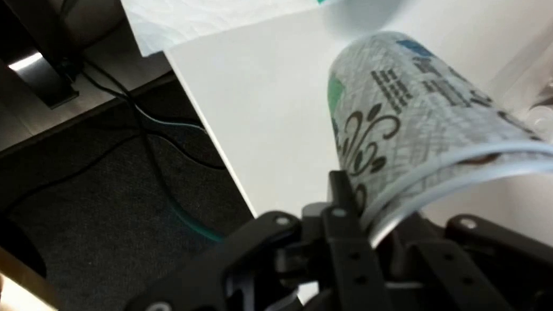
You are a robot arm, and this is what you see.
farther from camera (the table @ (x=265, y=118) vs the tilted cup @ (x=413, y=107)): the table
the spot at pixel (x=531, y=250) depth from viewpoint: 107mm
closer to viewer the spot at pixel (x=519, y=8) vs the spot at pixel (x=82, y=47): the spot at pixel (x=519, y=8)
